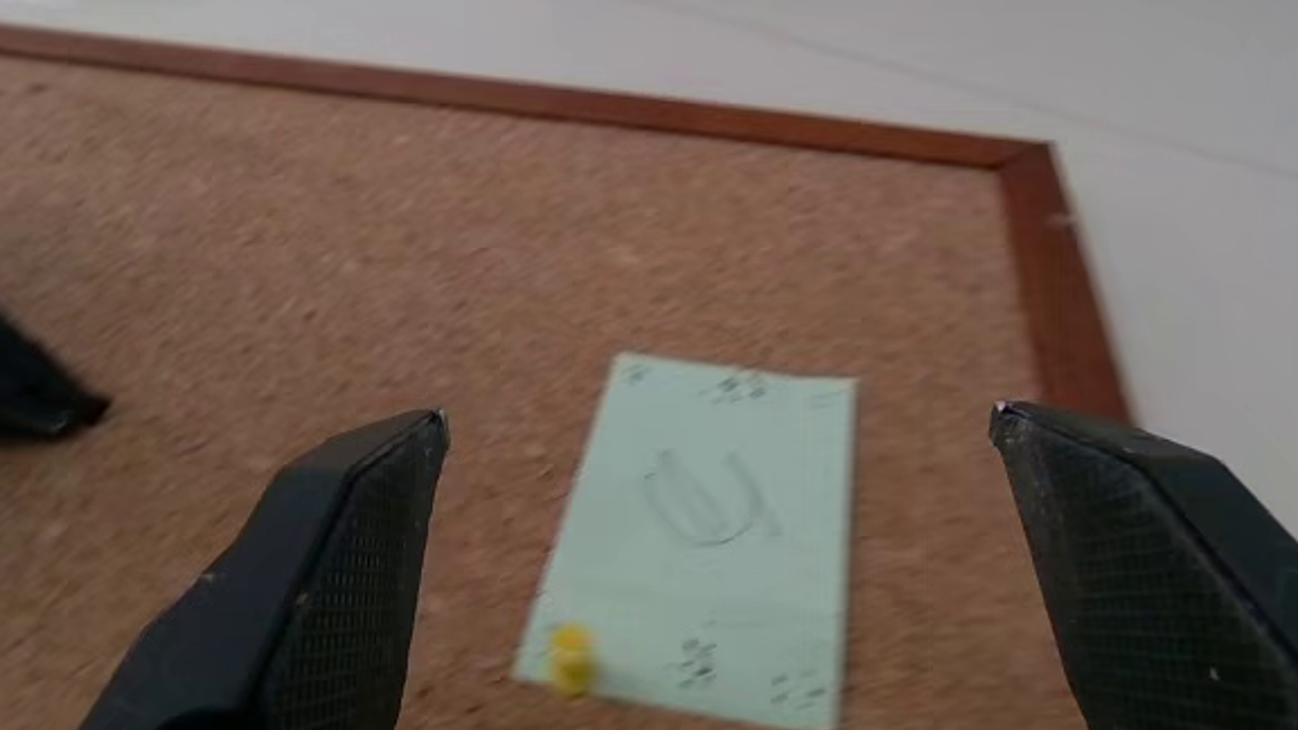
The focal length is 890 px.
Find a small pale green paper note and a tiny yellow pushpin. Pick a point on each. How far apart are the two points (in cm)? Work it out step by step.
Small pale green paper note: pixel (701, 548), depth ≈ 15.8 cm
Tiny yellow pushpin: pixel (571, 650), depth ≈ 14.1 cm
Difference across the image ≈ 2.5 cm
Depth difference = 15.8 − 14.1 = 1.7 cm
Straight-line distance = √(difference across the image² + depth difference²) = √(2.5² + 1.7²) = 3.0 cm
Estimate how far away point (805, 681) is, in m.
0.141
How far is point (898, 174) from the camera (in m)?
0.248
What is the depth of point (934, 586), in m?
0.154
